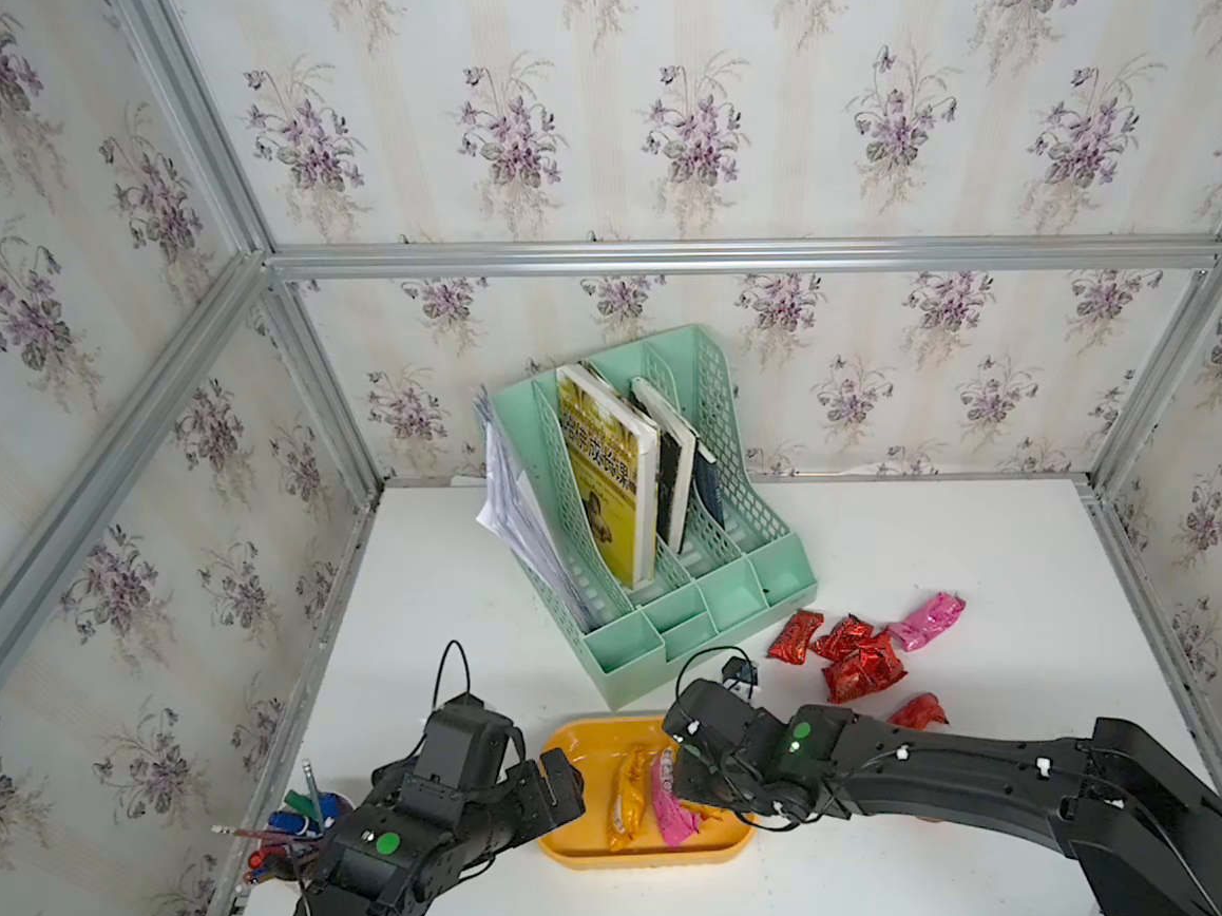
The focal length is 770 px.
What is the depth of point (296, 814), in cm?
78.1
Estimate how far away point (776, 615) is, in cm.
103.5
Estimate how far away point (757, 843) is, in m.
0.870
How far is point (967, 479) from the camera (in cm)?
127.2
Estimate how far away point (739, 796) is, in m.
0.684
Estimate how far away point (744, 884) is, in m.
0.842
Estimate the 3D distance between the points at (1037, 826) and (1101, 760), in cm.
6.1
